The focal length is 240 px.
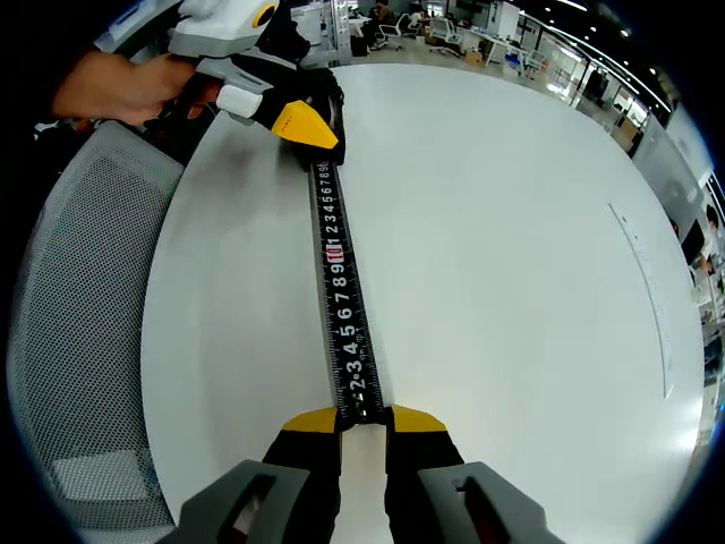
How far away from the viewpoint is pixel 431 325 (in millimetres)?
143

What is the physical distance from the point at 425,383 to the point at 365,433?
46 mm

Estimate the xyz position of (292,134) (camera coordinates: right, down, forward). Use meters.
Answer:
(-0.054, -0.115, 0.147)

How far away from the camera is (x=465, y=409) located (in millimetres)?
124

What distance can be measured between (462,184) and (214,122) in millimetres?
399

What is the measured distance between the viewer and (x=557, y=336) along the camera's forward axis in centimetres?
13.5

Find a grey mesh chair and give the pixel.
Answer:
(79, 285)

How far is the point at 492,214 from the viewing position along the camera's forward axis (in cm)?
17.2

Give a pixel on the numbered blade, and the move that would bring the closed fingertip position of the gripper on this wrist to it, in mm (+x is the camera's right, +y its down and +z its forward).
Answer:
(338, 273), offset (-20, -70, 11)

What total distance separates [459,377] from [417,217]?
0.12 metres

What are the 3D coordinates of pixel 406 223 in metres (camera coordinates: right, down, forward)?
(0.030, -0.047, 0.170)

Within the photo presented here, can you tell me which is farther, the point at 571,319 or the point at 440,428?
the point at 571,319

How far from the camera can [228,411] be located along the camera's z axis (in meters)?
0.13

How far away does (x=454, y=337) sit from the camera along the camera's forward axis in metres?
0.14

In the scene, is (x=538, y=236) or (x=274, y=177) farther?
(x=274, y=177)

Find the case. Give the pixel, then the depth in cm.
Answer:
[323, 95], 15.3 cm

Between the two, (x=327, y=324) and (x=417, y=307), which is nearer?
(x=327, y=324)

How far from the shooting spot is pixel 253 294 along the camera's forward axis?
156 millimetres

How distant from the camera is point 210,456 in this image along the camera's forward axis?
0.11 m

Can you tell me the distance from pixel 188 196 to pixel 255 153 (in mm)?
91
